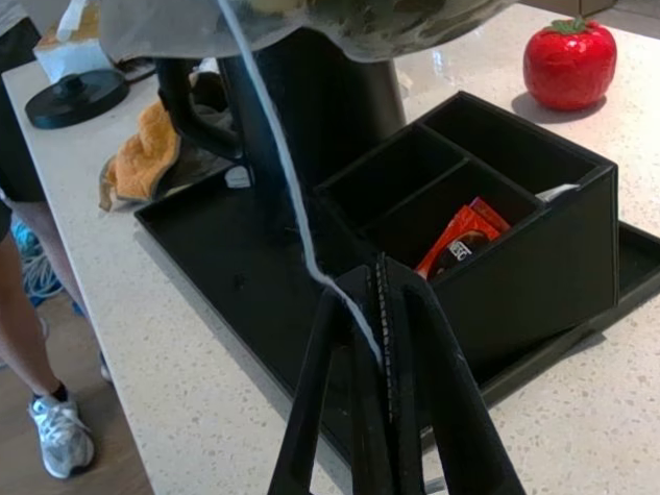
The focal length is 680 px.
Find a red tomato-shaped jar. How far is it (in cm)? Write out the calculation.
Location: (570, 55)
Endpoints: (523, 64), (615, 64)
Apparent span = 615 - 523 = 92 px
Real span ~ 7.3 cm
Distance from the camera = focal length * real span / apparent span = 680 * 7.3 / 92 = 54.0 cm
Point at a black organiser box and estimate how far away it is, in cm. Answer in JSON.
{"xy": [533, 285], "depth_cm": 34.2}
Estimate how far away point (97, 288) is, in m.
0.568
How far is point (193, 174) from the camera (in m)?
0.668
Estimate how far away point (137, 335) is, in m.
0.503
